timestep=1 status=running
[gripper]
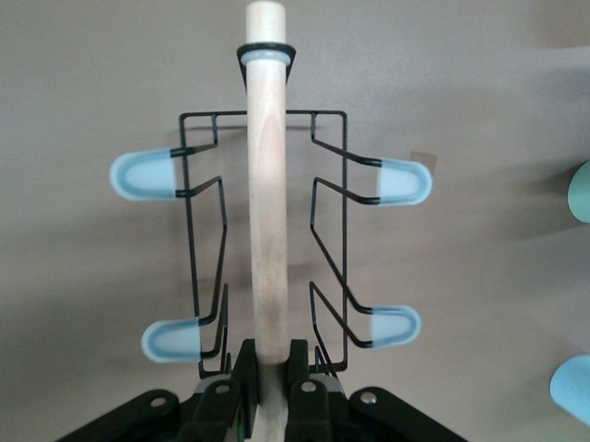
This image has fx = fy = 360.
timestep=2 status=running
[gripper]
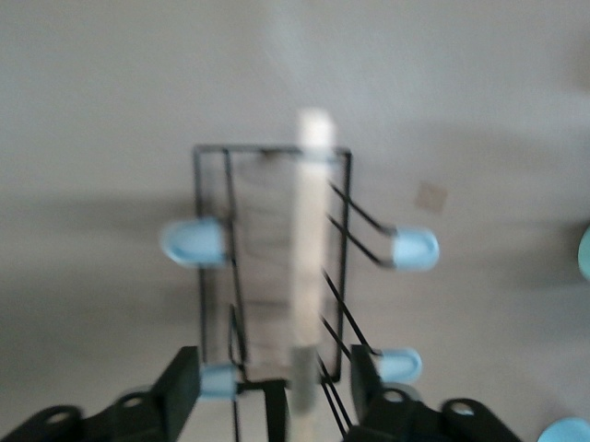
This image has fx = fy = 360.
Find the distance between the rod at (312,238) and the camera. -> 299 mm, roughly.
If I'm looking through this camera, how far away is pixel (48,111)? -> It's 278 mm away.
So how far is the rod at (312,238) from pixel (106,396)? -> Looks like 249 mm.
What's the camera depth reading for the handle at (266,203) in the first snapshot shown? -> The camera is 130 mm from the handle at (266,203) in the first snapshot shown.
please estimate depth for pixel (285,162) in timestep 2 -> Roughly 312 mm from the viewpoint.
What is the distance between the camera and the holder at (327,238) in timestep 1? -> Looks like 371 mm.
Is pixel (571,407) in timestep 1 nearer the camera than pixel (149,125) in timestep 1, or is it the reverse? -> Pixel (149,125) in timestep 1 is in front.
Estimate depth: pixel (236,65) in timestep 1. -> About 323 mm from the camera.
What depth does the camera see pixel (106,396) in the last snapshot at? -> Close to 337 mm.
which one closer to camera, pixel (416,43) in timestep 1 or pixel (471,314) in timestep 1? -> That would be pixel (416,43) in timestep 1.
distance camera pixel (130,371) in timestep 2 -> Somewhere near 335 mm.
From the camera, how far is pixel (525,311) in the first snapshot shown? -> Around 430 mm.
